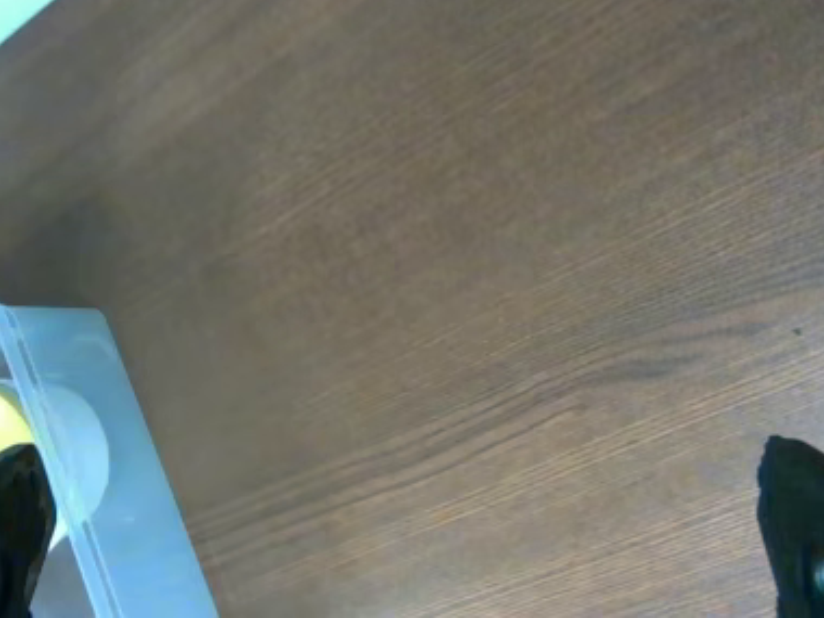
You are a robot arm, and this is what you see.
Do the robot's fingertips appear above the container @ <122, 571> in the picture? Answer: yes
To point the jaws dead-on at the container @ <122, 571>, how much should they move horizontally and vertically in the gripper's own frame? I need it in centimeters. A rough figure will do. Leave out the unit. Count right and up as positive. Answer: -15, -28
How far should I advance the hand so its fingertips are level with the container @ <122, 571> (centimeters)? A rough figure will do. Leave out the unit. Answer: 21
